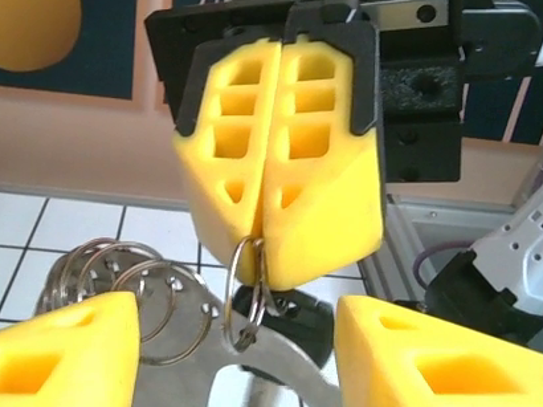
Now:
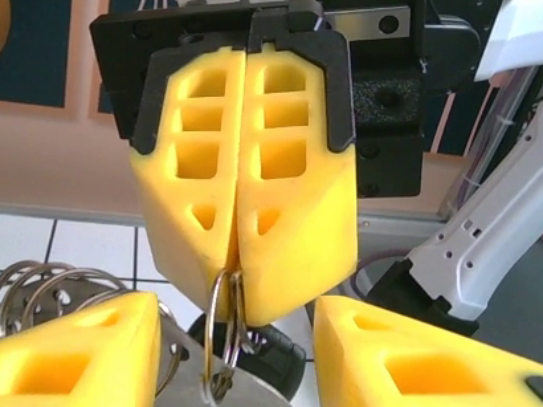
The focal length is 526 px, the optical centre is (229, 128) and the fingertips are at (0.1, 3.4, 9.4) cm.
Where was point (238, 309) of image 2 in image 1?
[262, 274]
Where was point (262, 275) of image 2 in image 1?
[282, 243]
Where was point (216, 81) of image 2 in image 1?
[253, 70]
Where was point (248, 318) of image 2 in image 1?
[270, 283]
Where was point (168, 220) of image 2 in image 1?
[203, 195]
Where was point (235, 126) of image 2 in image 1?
[266, 111]
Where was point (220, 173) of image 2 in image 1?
[250, 153]
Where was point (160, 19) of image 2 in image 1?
[206, 13]
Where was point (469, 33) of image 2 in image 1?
[527, 17]
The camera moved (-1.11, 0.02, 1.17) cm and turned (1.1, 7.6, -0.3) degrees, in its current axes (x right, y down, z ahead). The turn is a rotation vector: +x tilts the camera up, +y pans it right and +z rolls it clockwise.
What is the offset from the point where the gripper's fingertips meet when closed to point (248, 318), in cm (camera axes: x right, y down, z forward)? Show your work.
In image 1: (270, 283)
Lens distortion: small
Without the rotation = (270, 283) rotated by (-1.1, -7.6, 0.3) degrees = (199, 294)
Disparity in x = 199 − 248 = -49 px
Pixels from centre = 199 − 229 = -30 px
Depth = (focal length × move right − pixels from centre × move ahead) / disparity = (526 × (-1.11) − (-30) × 1.17) / (-49) = (-583.86 − (-35.1)) / (-49) = -548.76 / (-49) = 11.2 cm
Right of the camera = (x − centre x) × depth / focal length = (248 − 229) × 11.2 / 526 = 0.4 cm
Down from the camera = (y − centre y) × depth / focal length = (318 − 128) × 11.2 / 526 = 4.0 cm
From the fingertips = (right, down, depth) − fingertips = (0.4, 4.0, 11.2) − (0.1, 3.4, 9.4) = (0.3, 0.6, 1.8) cm
Between the fingers? maybe
